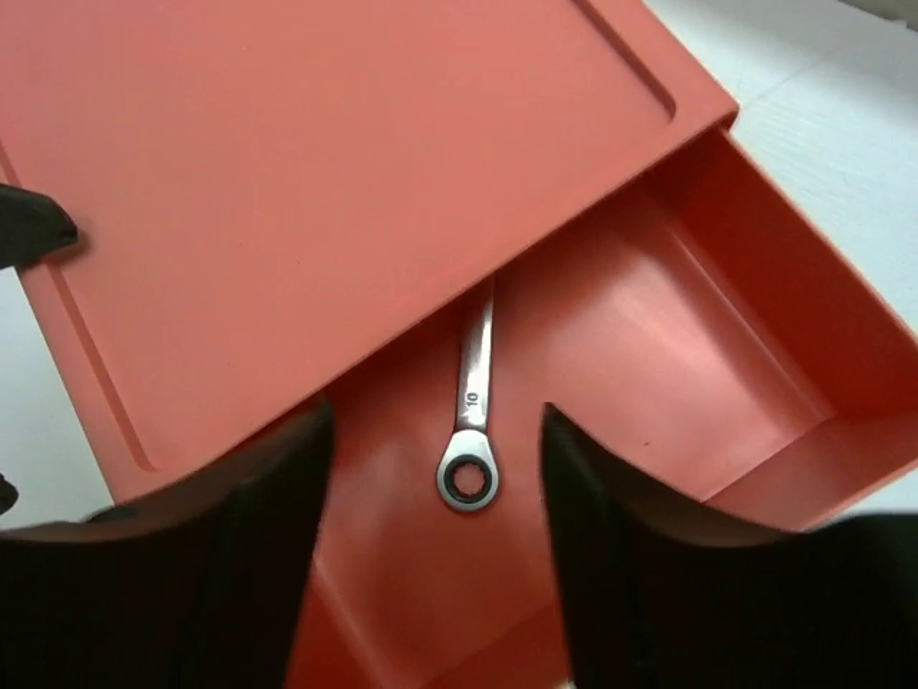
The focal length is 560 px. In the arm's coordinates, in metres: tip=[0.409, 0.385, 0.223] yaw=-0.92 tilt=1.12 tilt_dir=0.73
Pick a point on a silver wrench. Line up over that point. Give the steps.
Silver wrench: at (469, 448)
Going straight down, the gripper lands at: (463, 432)
Gap right in the image ≈ 0.002 m
Gap up in the image ≈ -0.005 m
Image right, in the arm's axes = (cos(yaw), sin(yaw)) = (cos(-0.92), sin(-0.92)) = (0.606, -0.796)
Image up, in the arm's axes = (-sin(yaw), cos(yaw)) = (0.796, 0.606)
Move = gap right * image right + gap up * image up = 0.002 * (0.606, -0.796) + (-0.005) * (0.796, 0.606) = (-0.003, -0.005) m
Goal = tip + move = (0.409, 0.385) + (-0.003, -0.005) = (0.406, 0.380) m
Length of the move = sqrt((-0.003)^2 + (-0.005)^2) = 0.006 m
Lined up to begin with (within 0.02 m)? 0.006 < 0.02, so yes
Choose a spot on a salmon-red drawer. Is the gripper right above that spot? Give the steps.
Salmon-red drawer: at (294, 243)
Going straight down, the gripper lands at: (463, 432)
Gap right in the image ≈ -0.036 m
Gap up in the image ≈ 0.044 m
Image right, in the arm's axes = (cos(yaw), sin(yaw)) = (cos(-0.92), sin(-0.92)) = (0.606, -0.796)
Image up, in the arm's axes = (-sin(yaw), cos(yaw)) = (0.796, 0.606)
Move = gap right * image right + gap up * image up = -0.036 * (0.606, -0.796) + 0.044 * (0.796, 0.606) = (0.013, 0.055) m
Goal = tip + move = (0.409, 0.385) + (0.013, 0.055) = (0.422, 0.440) m
Length of the move = sqrt(0.013^2 + 0.055^2) = 0.057 m
Lined up (within 0.02 m)? 0.057 >= 0.02, so no
